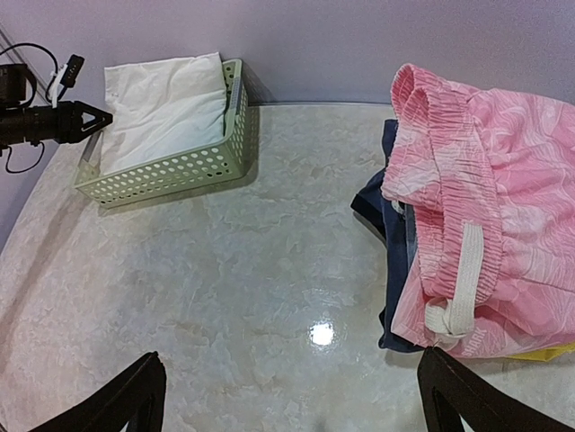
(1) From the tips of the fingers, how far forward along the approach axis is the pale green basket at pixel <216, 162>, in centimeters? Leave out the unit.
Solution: 32.6
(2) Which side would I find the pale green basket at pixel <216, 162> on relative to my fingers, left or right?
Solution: left
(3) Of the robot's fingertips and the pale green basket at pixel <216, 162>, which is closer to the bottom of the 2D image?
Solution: the robot's fingertips
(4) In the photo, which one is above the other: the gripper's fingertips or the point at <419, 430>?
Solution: the gripper's fingertips
